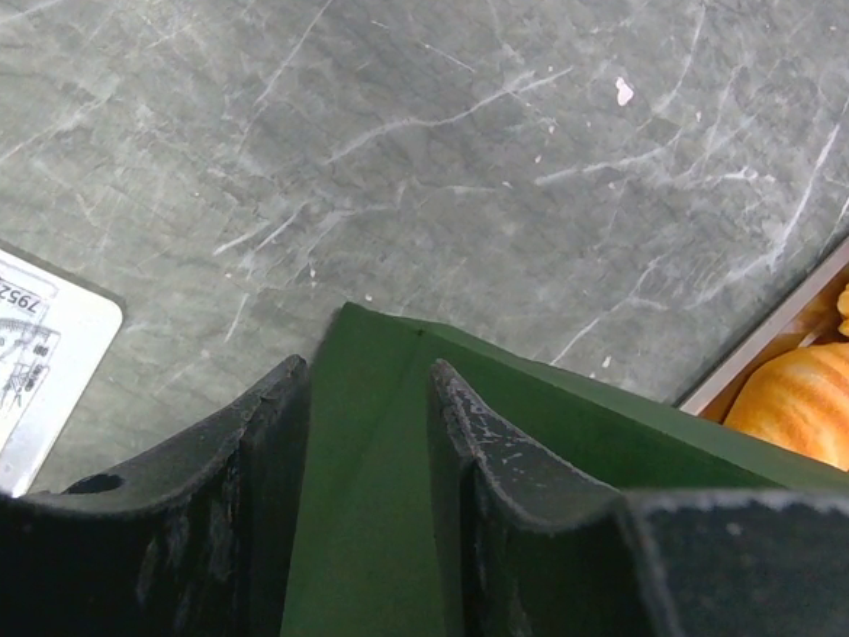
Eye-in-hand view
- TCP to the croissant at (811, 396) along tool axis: 9.1 cm.
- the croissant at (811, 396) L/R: Right.
